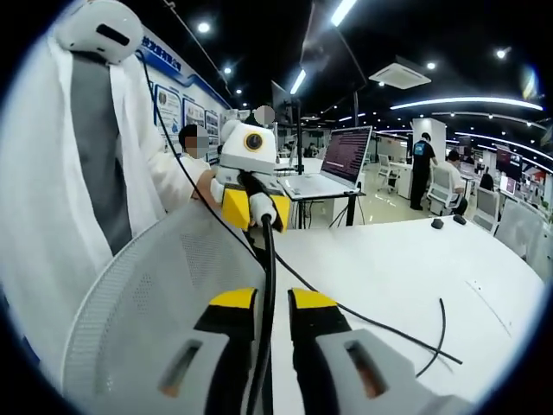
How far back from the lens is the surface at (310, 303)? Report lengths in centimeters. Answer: 9.6 centimeters
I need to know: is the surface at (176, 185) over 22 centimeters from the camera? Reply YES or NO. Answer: YES
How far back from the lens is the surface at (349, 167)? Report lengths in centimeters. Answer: 66.4 centimeters
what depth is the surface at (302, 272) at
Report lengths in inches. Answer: 17.6 inches
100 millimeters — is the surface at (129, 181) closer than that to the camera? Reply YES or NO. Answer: NO
